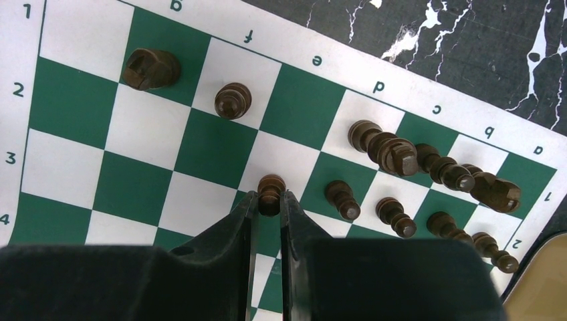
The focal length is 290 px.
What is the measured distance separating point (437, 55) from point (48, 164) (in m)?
0.217

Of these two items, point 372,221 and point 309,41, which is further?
point 372,221

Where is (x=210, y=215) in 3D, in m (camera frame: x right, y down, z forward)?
(-0.043, 0.030, 0.170)

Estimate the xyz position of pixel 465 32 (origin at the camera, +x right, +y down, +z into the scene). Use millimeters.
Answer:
(97, -70, 153)

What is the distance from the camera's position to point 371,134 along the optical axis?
145 millimetres

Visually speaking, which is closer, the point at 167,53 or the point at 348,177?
the point at 167,53

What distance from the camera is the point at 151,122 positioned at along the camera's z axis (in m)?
0.151

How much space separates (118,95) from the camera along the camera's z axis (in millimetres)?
146

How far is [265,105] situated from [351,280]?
0.431 ft

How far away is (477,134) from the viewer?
6.69 inches

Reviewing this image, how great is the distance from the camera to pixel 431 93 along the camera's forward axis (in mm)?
160

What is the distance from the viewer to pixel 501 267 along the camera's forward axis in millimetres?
172

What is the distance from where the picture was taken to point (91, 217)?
0.537 ft

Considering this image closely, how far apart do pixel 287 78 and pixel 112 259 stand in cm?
13.2

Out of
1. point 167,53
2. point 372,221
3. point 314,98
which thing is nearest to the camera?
point 167,53

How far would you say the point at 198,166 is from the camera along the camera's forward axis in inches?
6.32

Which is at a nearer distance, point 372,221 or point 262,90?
point 262,90

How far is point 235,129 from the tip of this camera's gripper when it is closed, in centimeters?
4.1

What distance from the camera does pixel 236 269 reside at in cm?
7.5

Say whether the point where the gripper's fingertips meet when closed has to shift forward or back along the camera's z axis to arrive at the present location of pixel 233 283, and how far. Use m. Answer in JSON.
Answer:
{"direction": "back", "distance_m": 0.079}

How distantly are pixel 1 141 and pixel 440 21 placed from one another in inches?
9.30

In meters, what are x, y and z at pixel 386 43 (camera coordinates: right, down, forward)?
(0.054, -0.063, 0.151)

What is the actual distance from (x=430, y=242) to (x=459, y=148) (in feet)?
0.536

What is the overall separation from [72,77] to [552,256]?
31.6 cm

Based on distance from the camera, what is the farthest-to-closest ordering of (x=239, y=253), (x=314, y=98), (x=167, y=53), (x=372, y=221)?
(x=372, y=221)
(x=314, y=98)
(x=167, y=53)
(x=239, y=253)

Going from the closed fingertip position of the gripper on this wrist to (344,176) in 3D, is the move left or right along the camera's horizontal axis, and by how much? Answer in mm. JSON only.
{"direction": "right", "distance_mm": 43}

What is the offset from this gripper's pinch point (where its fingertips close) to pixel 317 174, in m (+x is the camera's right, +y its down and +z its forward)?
(0.028, -0.011, 0.019)
